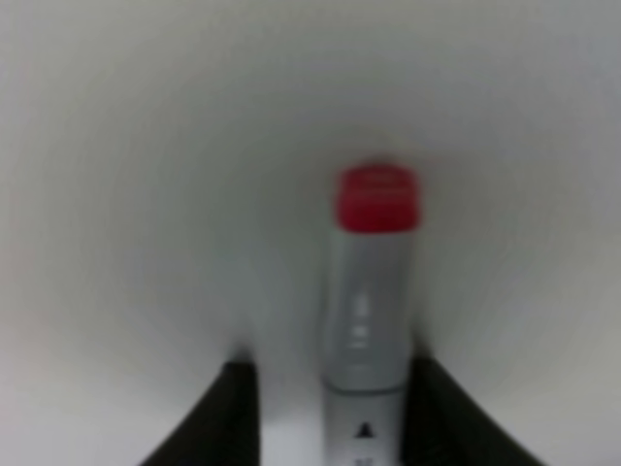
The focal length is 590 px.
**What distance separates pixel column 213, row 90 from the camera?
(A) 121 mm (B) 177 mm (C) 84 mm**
C

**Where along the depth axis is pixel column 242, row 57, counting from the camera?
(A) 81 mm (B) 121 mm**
A

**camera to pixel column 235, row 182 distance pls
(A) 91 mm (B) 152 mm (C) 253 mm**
A

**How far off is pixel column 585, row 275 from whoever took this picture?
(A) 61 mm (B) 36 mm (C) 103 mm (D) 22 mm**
C

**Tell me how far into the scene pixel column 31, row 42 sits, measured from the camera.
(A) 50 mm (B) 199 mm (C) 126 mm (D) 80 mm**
D

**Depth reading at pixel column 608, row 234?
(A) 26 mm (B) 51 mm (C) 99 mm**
C

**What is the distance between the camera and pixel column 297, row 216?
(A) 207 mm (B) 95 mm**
B

